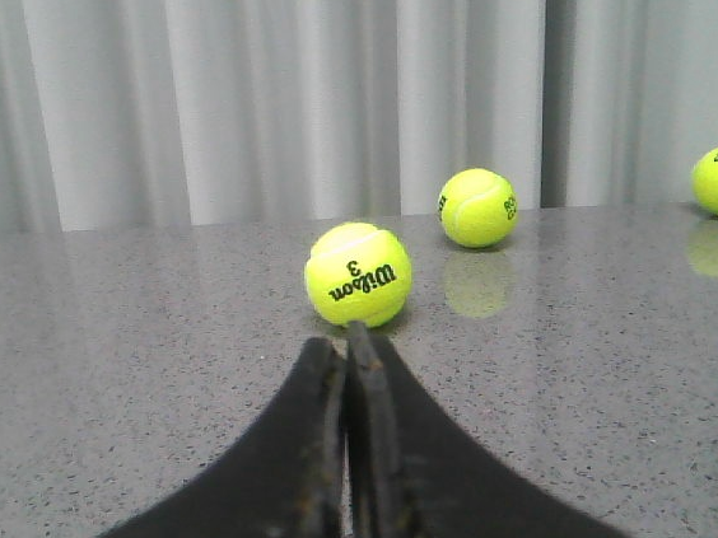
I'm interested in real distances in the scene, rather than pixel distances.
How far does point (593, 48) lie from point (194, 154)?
1.361 ft

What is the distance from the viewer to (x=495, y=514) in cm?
6.2

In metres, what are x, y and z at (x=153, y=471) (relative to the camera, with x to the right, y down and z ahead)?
(-0.091, 0.089, 0.281)

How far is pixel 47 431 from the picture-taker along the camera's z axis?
315 millimetres

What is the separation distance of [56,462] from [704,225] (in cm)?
54.4

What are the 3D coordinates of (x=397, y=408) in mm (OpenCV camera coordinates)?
(5, 19, 86)

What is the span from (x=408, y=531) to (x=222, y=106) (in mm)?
626

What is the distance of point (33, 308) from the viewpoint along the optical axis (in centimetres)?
47.5

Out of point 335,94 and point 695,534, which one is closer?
point 695,534

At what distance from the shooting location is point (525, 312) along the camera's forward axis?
0.416 m

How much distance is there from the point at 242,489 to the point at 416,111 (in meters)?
0.596

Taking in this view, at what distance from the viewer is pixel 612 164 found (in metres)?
0.658

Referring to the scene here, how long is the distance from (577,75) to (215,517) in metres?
0.645

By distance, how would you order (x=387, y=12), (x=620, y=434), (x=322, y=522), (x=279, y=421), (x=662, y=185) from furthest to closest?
(x=662, y=185) > (x=387, y=12) > (x=620, y=434) > (x=279, y=421) > (x=322, y=522)

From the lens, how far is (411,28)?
60.3 cm

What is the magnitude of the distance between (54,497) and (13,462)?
0.133 ft

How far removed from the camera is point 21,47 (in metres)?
0.625

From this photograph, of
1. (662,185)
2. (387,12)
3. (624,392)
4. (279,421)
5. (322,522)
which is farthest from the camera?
(662,185)

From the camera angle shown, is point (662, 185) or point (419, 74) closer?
point (419, 74)

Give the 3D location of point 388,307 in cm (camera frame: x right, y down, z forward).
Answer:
(1.8, 2.3, 38.5)

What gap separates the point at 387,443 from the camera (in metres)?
0.078

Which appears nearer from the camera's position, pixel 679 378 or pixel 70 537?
pixel 70 537

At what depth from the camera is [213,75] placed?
629mm
